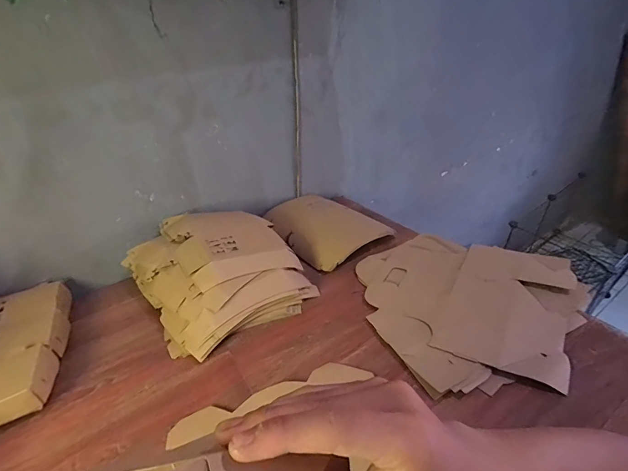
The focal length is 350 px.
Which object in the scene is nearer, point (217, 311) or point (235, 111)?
point (217, 311)

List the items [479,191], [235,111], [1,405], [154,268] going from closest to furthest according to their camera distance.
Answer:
[1,405], [154,268], [235,111], [479,191]

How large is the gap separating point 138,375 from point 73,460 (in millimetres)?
119

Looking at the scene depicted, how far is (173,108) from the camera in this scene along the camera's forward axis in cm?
71.2

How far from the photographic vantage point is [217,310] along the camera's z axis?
1.829ft

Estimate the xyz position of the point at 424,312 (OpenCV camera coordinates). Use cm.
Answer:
(17.5, 12.1, 54.8)

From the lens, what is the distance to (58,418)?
1.630 ft

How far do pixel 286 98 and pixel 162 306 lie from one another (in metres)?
0.523

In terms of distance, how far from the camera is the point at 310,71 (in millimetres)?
851

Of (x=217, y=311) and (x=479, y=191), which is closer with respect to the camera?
(x=217, y=311)

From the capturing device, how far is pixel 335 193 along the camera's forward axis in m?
1.047

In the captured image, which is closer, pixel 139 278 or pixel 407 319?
pixel 407 319

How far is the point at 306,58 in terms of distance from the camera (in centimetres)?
83.1

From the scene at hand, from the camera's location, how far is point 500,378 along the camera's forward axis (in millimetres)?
445

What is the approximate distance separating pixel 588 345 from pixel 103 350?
2.401ft

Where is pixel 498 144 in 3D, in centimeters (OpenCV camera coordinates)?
(74.0, -36.3, 137.0)

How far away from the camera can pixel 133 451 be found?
1.455 ft

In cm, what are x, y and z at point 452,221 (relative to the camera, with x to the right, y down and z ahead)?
(63.8, -6.3, 159.4)

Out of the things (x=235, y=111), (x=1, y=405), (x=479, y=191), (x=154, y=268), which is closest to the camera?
(x=1, y=405)

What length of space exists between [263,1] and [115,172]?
1.485ft

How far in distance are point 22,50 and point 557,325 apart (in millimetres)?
907

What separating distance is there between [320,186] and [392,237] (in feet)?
1.145

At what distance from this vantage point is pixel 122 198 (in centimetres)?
72.9
